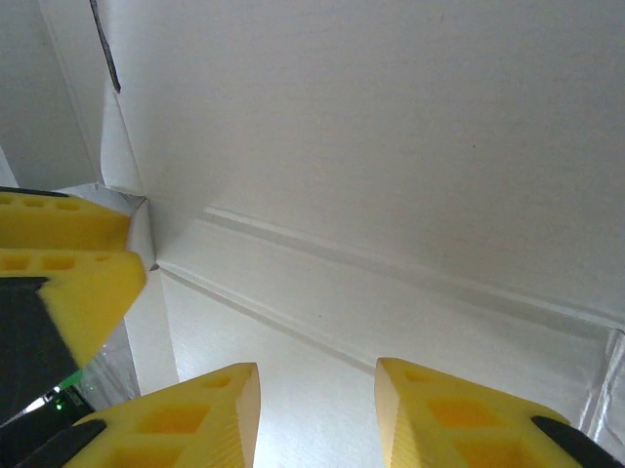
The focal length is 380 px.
Operator: Give the depth of the surface at x=298, y=420 relative to the camera. Reply in plain English.
Robot: It's roughly 6.7 inches from the lens.
Operator: Give the depth of the surface at x=184, y=386 relative to the camera. Reply in plain English.
Robot: It's roughly 3.1 inches from the lens.
Operator: Give the depth of the surface at x=198, y=287 relative to the camera. Reply in plain English.
Robot: It's roughly 7.6 inches from the lens.
Operator: Give the depth of the surface at x=414, y=119 relative to the camera. Reply in plain English.
Robot: It's roughly 4.0 inches from the lens.
Operator: Give the depth of the surface at x=92, y=15 relative to the camera. Reply in plain English.
Robot: It's roughly 7.3 inches from the lens.
Operator: Give the depth of the surface at x=174, y=362 relative to the camera. Reply in plain English.
Robot: It's roughly 9.2 inches from the lens.
Operator: The surface at x=414, y=119 to the surface at x=486, y=300, how far? Reply in plain English.
Robot: Approximately 2.1 inches.
